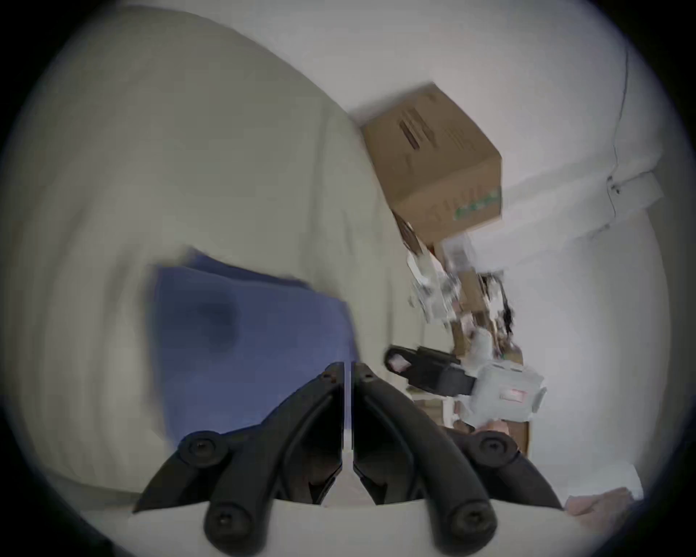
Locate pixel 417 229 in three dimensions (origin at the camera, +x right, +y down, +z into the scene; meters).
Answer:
(0.342, -0.248, 0.964)

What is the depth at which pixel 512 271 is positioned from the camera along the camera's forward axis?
2.375 m

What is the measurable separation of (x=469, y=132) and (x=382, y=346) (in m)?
0.859

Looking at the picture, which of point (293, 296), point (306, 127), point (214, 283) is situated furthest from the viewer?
point (306, 127)

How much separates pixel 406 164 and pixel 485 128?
33.79 inches

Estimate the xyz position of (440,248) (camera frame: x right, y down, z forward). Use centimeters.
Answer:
(60.5, -20.4, 125.1)

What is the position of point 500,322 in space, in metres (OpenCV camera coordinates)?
(1.830, 0.516, 2.019)

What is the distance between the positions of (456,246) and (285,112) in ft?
4.179

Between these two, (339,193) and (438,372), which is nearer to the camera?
(438,372)

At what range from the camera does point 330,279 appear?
330 millimetres

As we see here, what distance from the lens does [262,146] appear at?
0.288m

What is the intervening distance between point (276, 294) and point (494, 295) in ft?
8.138

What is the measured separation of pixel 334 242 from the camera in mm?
374

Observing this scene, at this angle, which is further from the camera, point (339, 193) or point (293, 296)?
point (339, 193)

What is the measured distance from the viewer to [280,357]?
8.42 inches

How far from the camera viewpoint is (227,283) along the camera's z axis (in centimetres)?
19.0

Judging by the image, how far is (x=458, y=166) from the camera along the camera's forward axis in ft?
2.048

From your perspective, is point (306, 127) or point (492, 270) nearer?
point (306, 127)

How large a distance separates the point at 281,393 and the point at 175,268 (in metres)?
0.169

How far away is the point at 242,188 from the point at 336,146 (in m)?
0.444

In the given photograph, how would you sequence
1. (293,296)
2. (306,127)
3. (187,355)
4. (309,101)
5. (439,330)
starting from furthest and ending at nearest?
(439,330), (309,101), (306,127), (293,296), (187,355)

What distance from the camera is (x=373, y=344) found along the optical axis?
0.372 m

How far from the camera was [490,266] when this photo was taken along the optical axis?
2.444m
